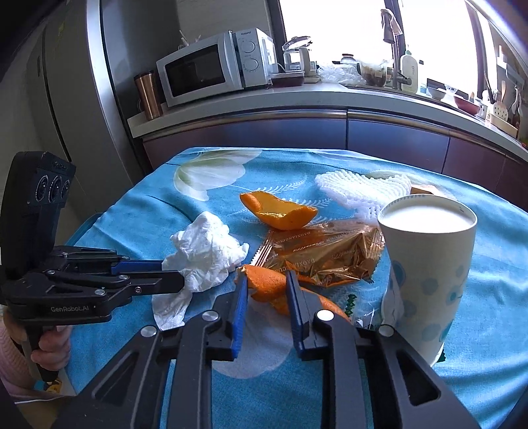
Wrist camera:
Query: Could a parallel gripper set to 7 centimeters close around the large orange peel seen at (280, 211)?
A. Yes
B. No
Result: A
Query: Checking: how far is the foam netting from my camera right now?
A. 7.8 centimeters
B. 32.7 centimeters
C. 3.8 centimeters
D. 16.0 centimeters
Result: D
Query: From the camera's point of view, which is nearer: the small orange peel seen at (267, 287) or the tablecloth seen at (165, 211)?
A. the small orange peel
B. the tablecloth
Result: A
Query: Which is nearer to the camera, would you say: the paper cup or the gold snack wrapper?
A. the gold snack wrapper
B. the paper cup
Result: B
